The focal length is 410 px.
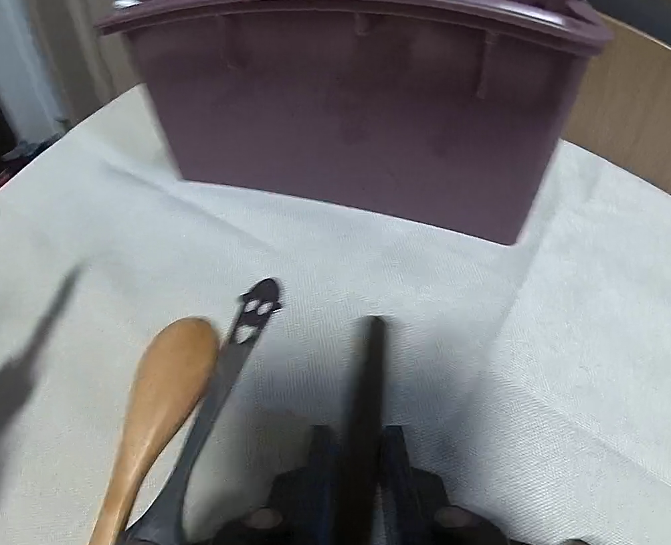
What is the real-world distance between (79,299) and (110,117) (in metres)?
0.179

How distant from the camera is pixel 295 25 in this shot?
0.393 ft

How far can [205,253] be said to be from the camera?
0.576 feet

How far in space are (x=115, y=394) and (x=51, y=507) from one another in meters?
0.052

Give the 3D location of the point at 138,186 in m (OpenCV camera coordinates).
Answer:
(-0.111, -0.051, 0.212)

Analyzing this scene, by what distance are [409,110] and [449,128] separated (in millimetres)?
15

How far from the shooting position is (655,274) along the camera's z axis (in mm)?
157

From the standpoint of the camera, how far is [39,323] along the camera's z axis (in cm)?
15.7

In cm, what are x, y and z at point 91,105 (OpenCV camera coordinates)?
(-23.5, -17.0, 32.7)

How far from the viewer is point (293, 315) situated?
152 millimetres

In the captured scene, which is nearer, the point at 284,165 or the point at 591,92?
the point at 284,165

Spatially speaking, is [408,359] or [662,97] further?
[662,97]

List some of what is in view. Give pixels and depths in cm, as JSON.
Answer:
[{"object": "black utensil", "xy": [364, 413], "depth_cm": 12.6}, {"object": "purple caddy", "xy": [360, 112], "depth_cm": 14.3}]

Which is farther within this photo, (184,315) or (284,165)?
(284,165)

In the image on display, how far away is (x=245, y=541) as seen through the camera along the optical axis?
65 millimetres

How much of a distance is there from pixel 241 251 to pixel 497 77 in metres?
0.121

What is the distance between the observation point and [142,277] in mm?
169

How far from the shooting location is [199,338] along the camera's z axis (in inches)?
5.61
